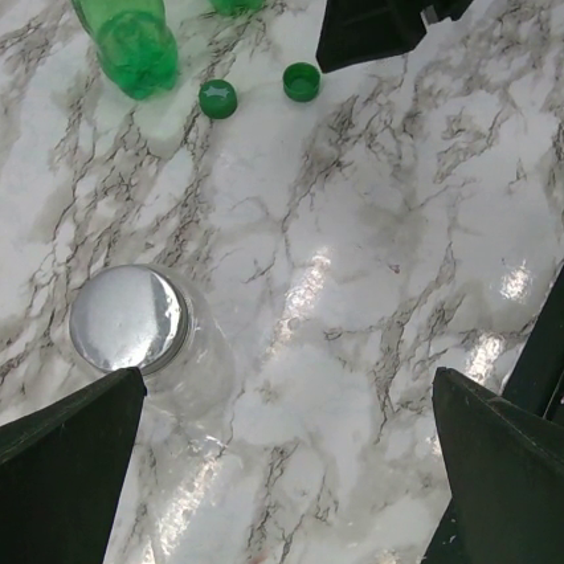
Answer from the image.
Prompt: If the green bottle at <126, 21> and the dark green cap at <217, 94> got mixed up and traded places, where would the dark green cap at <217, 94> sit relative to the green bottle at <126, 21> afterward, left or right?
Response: Left

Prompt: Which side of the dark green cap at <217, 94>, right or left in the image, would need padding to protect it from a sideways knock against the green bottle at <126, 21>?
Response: Left

